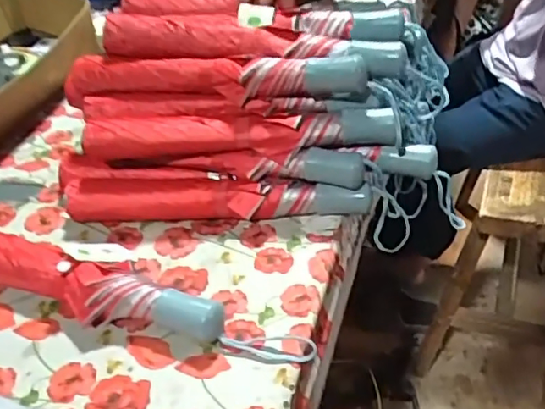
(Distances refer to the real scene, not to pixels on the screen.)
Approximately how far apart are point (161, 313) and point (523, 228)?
65.6cm

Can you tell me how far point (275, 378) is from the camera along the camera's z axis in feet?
1.551

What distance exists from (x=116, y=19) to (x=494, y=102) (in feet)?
2.174

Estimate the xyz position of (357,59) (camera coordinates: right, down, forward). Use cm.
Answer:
(8.5, -14.5, 56.6)

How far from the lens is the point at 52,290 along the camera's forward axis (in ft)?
1.785

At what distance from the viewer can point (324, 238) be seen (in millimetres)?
591

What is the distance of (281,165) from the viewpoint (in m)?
0.600

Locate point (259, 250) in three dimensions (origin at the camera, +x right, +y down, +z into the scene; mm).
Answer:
(-14, 48, 590)

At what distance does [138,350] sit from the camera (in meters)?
0.507

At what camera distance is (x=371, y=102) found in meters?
0.590

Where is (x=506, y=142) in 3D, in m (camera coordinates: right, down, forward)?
(0.433, -0.114, 1.042)

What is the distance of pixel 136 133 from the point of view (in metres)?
0.604

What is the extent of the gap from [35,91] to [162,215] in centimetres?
34.8

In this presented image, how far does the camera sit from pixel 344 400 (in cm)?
124.1

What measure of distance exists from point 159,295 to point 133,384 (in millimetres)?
79

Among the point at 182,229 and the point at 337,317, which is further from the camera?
the point at 182,229

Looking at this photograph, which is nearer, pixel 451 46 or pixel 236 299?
pixel 236 299

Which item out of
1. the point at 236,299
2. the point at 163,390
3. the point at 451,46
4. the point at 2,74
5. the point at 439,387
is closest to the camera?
the point at 163,390

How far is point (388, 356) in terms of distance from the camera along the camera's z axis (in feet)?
4.396

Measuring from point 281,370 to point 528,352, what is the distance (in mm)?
1023

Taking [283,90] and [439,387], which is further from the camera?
[439,387]

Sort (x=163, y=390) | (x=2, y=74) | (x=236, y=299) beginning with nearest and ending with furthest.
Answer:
1. (x=163, y=390)
2. (x=236, y=299)
3. (x=2, y=74)

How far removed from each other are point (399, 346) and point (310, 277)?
0.878 metres
